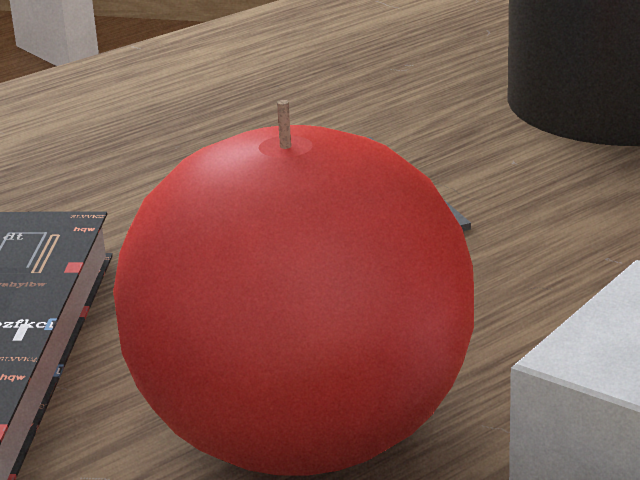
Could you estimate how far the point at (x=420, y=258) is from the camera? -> 308 mm
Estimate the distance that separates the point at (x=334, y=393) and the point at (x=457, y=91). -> 257 mm
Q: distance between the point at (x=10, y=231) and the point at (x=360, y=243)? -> 155 mm
